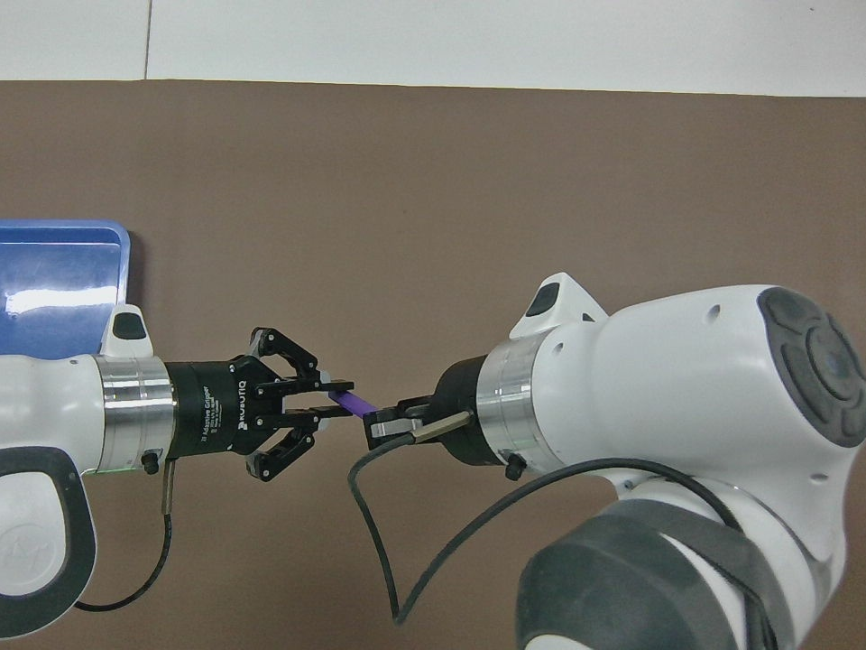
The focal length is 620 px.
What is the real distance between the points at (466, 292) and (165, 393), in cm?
52.2
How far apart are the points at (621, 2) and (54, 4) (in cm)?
87.7
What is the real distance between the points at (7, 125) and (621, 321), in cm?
98.0
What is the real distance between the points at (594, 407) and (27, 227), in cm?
86.4
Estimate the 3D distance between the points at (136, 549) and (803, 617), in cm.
79.0
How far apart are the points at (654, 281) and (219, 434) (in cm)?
66.9
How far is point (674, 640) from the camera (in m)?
0.224
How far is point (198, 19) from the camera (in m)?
0.946
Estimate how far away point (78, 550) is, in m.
0.386
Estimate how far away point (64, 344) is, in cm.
86.4
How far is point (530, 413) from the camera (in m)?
0.339
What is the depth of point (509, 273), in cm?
89.5
